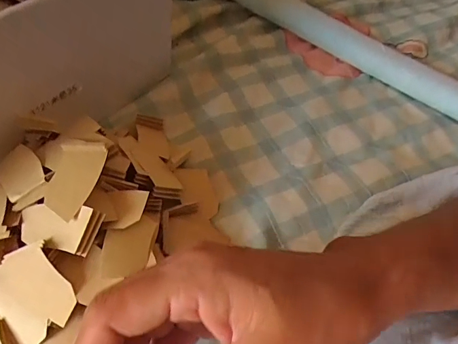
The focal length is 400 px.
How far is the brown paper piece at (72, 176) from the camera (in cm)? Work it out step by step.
Edge pixels: (92, 142), (67, 222)
Actual span ≈ 4.9 cm
Span in pixels = sqrt((92 - 67)^2 + (222 - 142)^2) = 84 px
Distance = focal length * actual span / span in pixels = 400 * 4.9 / 84 = 23.3 cm
